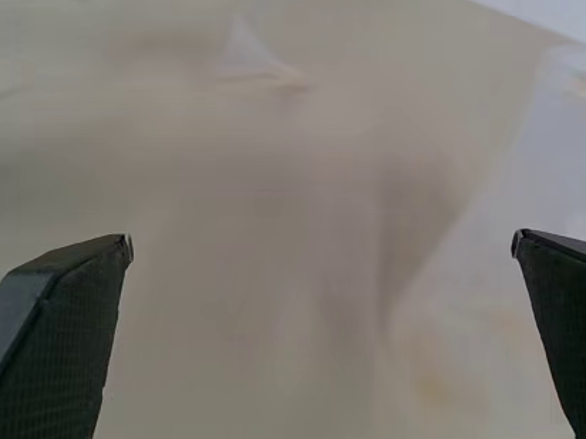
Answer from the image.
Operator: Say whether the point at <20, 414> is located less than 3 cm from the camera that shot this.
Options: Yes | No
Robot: No
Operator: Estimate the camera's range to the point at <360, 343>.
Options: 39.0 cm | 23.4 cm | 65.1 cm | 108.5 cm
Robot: 23.4 cm
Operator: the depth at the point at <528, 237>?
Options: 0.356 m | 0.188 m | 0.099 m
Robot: 0.099 m
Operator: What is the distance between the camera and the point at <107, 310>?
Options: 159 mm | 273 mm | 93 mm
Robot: 93 mm
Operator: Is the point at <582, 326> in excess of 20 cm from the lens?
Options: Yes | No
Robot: No
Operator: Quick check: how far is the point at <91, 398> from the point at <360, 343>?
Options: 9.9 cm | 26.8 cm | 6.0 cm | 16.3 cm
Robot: 16.3 cm
